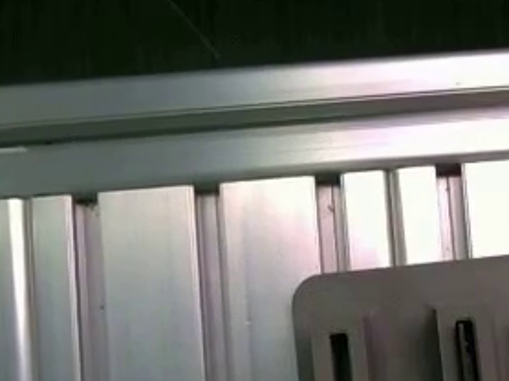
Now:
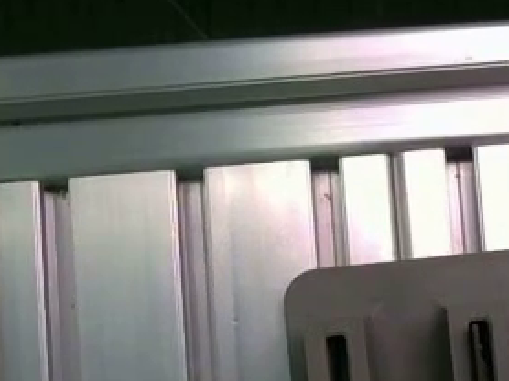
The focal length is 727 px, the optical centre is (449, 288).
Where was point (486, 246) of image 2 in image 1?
[472, 253]
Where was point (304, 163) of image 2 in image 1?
[309, 179]
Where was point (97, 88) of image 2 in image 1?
[123, 112]
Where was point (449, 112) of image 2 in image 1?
[440, 132]
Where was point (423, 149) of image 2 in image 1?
[416, 165]
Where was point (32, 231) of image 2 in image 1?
[65, 240]
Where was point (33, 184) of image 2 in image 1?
[66, 197]
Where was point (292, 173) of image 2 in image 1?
[298, 187]
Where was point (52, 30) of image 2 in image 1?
[58, 36]
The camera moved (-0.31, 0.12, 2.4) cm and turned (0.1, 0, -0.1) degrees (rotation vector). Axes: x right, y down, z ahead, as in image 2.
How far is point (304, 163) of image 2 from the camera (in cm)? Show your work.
Match in image 1: (309, 179)
Lens distortion: small
Corrected for the turn = (309, 179) rotated by (-0.1, 0, 0.1) degrees = (309, 180)
Shift in y = 180 - 163 = 17 px
Pixels from centre = 180 - 288 = -108 px
Depth = (focal length * move down - pixels from centre * move ahead) / shift = (727 * 0.12 - (-108) * 2.4) / 17 = (87.24 - (-259.2)) / 17 = 346.44 / 17 = 20.4 cm
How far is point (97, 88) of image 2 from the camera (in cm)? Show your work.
Match in image 1: (123, 112)
Lens distortion: small
Corrected for the turn = (123, 112) rotated by (-0.1, 0, 0.1) degrees = (123, 113)
Shift in x = 123 - 97 = 26 px
Pixels from centre = 123 - 449 = -326 px
Depth = (focal length * move right - pixels from centre * move ahead) / shift = (727 * (-0.31) - (-326) * 2.4) / 26 = (-225.37 - (-782.4)) / 26 = 557.03 / 26 = 21.4 cm
